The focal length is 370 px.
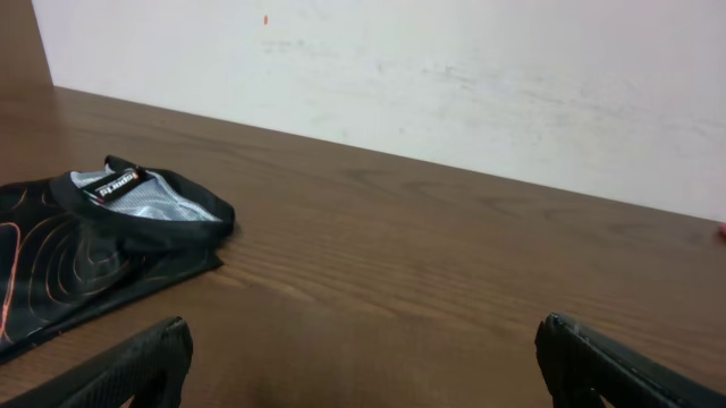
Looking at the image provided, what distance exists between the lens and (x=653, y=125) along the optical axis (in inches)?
22.05

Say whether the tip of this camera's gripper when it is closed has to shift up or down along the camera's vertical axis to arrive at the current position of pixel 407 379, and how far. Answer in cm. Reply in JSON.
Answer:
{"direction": "down", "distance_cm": 9.7}

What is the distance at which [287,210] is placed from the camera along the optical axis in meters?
0.436

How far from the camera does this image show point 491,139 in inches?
23.50

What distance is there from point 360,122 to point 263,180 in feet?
0.664

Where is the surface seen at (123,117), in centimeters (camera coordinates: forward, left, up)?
(57.1, 37.9, 13.7)

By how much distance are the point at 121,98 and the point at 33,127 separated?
16.0 cm

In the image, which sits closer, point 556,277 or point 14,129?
point 556,277

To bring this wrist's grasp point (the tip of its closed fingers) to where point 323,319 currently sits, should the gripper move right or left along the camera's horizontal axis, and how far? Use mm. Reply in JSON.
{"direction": "left", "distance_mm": 34}

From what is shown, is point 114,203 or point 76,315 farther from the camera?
point 114,203

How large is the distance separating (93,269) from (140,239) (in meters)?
0.038

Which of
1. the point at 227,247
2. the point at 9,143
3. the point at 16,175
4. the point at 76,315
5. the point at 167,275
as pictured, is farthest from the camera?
the point at 9,143

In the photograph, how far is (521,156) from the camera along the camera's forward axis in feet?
1.991

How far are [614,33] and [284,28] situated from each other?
467mm

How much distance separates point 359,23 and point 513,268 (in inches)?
15.54

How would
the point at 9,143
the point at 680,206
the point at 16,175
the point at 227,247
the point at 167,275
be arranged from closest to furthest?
the point at 167,275 → the point at 227,247 → the point at 16,175 → the point at 9,143 → the point at 680,206

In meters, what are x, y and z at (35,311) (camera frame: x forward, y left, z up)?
(0.245, 0.222, -0.071)

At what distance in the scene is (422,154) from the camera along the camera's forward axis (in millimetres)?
621

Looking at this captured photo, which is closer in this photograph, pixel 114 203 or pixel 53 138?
pixel 114 203

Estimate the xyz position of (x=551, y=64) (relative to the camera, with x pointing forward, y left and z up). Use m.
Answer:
(0.530, -0.270, 0.205)

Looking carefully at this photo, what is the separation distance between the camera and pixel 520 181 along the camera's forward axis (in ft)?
2.056

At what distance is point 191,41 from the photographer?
1.871 ft

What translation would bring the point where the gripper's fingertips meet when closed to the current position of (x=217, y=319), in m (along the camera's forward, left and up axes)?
(0.194, 0.116, -0.056)

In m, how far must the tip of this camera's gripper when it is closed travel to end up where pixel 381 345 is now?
0.218

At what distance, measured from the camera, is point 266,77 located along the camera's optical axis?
58.5 centimetres

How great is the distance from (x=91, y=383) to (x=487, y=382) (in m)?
0.285

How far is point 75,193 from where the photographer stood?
319mm
